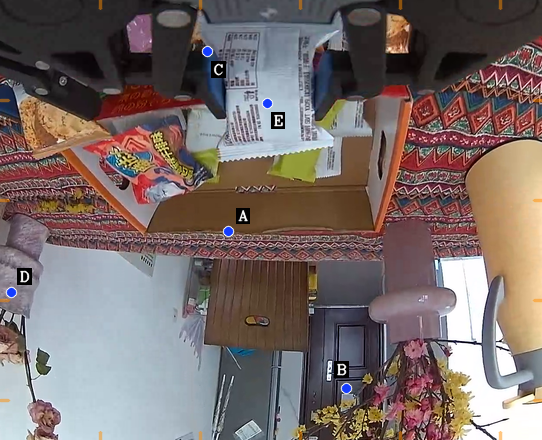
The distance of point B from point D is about 458 cm.
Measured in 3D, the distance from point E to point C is 4 cm.
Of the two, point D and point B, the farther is point B.
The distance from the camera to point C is 9 cm.
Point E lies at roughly 12 cm from the camera.
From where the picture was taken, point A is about 43 cm away.
